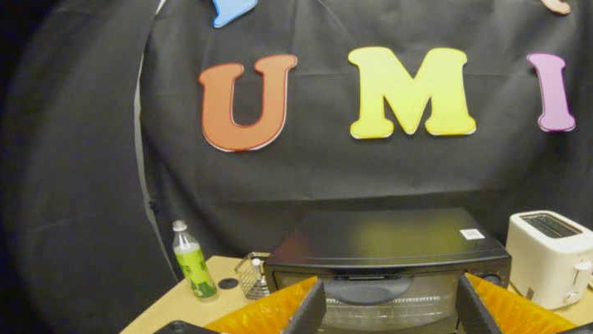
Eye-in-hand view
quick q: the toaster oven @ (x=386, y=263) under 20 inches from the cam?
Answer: Yes.
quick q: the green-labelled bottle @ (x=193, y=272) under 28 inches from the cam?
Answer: Yes.
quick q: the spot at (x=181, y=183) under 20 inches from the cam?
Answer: No.
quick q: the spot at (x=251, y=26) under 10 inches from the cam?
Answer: No.
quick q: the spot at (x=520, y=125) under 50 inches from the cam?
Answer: Yes.
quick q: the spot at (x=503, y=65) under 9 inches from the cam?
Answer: No.
